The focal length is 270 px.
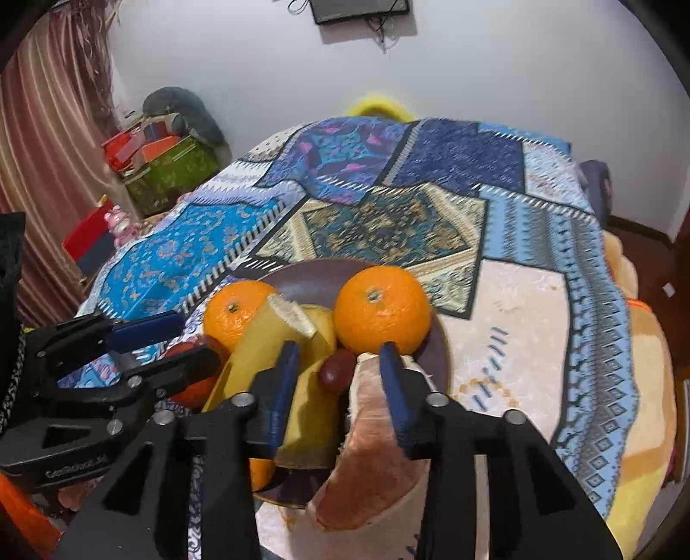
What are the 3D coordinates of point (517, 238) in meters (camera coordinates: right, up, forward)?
(0.201, 0.053, 0.246)

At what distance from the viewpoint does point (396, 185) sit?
343mm

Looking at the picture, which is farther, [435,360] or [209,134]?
[209,134]

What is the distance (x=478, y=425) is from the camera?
0.063m

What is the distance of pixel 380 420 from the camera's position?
4.44 inches

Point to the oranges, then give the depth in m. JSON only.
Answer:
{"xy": [235, 315], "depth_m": 0.167}

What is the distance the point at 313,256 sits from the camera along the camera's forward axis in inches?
11.06

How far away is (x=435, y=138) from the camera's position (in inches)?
15.49

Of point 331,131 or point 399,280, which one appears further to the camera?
point 331,131

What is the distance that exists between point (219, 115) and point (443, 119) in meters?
1.306

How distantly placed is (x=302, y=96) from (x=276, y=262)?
1165 mm

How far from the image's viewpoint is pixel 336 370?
0.470ft

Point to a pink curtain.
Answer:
(51,130)

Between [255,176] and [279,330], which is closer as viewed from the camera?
[279,330]

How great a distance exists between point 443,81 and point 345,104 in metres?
0.457

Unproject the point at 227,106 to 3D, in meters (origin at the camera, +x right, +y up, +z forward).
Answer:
(-0.593, 0.975, 1.126)

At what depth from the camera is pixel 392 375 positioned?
92 millimetres

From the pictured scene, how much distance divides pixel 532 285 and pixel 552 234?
111 millimetres

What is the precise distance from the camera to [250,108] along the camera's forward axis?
1.121 m
